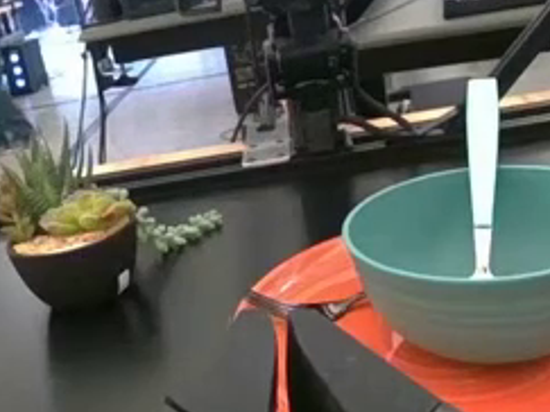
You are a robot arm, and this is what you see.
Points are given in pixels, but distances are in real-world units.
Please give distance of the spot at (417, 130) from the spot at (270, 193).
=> ~17.9 cm.
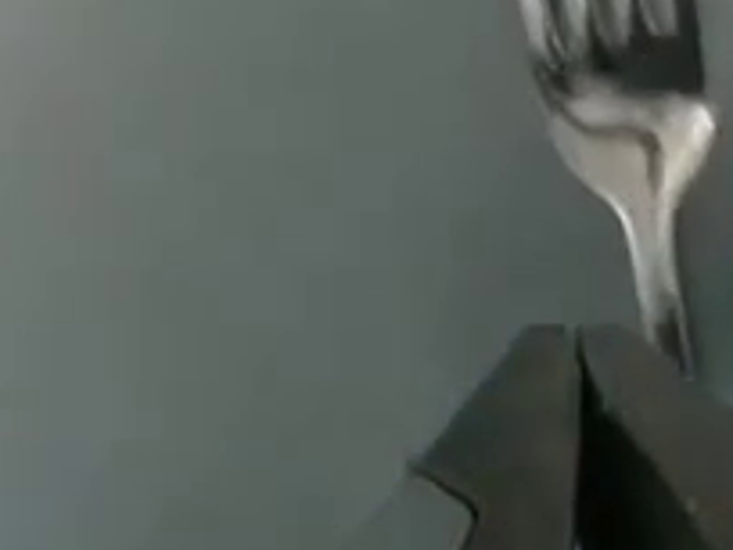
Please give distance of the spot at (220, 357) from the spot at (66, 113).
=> ~5.1 cm.
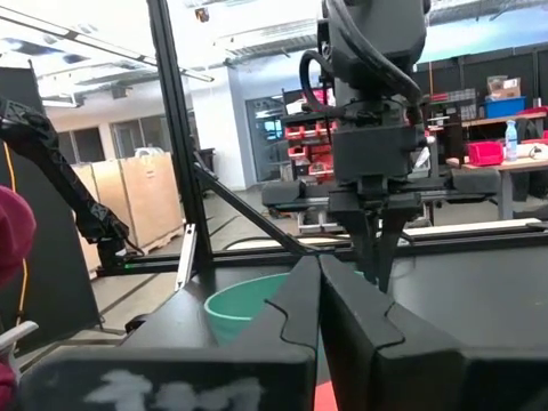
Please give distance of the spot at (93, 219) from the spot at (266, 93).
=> ~464.0 cm.
